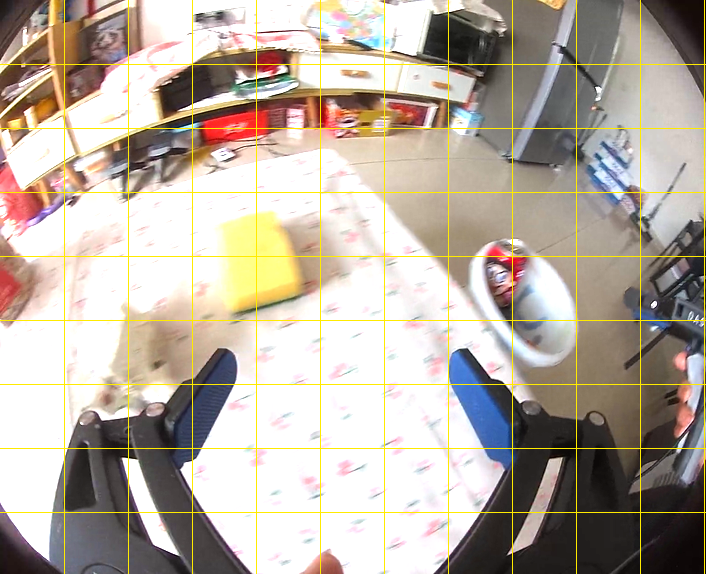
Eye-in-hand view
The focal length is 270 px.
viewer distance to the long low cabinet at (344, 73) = 0.871 metres
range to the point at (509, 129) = 1.140 metres
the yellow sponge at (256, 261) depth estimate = 0.211 metres
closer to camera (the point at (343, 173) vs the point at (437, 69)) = the point at (343, 173)
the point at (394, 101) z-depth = 1.102 metres
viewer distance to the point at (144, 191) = 0.754 metres
